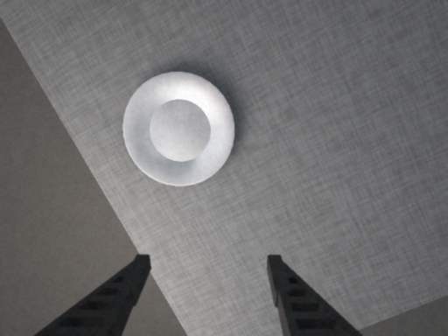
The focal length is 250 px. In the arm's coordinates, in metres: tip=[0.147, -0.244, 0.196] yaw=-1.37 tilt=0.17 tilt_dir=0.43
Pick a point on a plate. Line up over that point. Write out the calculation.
Plate: pixel (179, 129)
Where the gripper would land: (229, 171)
Error right in the picture ≈ -0.076 m
Error up in the picture ≈ 0.066 m
Picture right, in the arm's axes = (cos(yaw), sin(yaw)) = (cos(-1.37), sin(-1.37)) = (0.199, -0.980)
Picture up, in the arm's axes = (-sin(yaw), cos(yaw)) = (0.980, 0.199)
Move = error right × picture right + error up × picture up = -0.076 × (0.199, -0.980) + 0.066 × (0.980, 0.199) = (0.050, 0.088) m
Target = tip + move = (0.147, -0.244) + (0.050, 0.088) = (0.197, -0.156) m
Distance to move = √(0.050² + 0.088²) = 0.101 m
Already lined up (within 0.02 m)? 0.101 ≥ 0.02, so no
